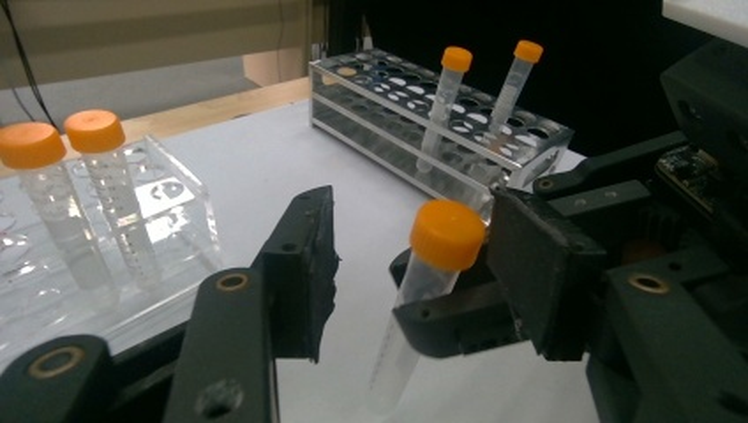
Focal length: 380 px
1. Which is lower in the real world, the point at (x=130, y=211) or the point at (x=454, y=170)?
The point at (x=454, y=170).
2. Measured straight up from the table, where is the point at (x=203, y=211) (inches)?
About 2.4 inches.
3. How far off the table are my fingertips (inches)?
About 5.4 inches.
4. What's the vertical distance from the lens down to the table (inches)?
About 8.3 inches.
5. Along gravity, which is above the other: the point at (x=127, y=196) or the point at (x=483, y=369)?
The point at (x=127, y=196).
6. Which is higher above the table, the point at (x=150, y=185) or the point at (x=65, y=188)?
The point at (x=65, y=188).
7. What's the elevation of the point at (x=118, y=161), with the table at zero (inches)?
About 4.1 inches.
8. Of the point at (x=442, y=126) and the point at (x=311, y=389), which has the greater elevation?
The point at (x=442, y=126).
